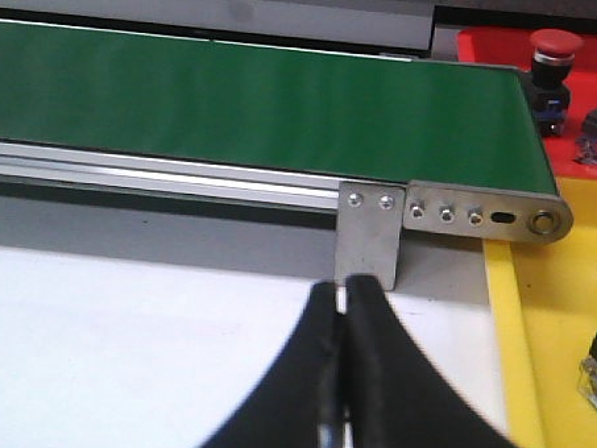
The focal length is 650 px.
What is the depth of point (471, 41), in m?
0.591
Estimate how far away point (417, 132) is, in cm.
36.5
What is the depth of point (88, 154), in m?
0.330
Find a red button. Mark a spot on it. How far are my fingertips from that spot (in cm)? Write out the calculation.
Where the fingertips would meet: at (355, 330), depth ≈ 11.7 cm
Red button: at (558, 42), depth ≈ 47.0 cm
Ahead = object depth − fingertip depth = 47.0 − 11.7 = 35.3 cm
Right of the fingertips ≈ 15.5 cm
Down from the fingertips ≈ -11.1 cm
Distance = √(ahead² + right² + down²) = √(35.3² + 15.5² + (-11.1)²) = 40.1 cm
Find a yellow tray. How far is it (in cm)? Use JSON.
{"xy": [551, 298], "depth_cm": 35.3}
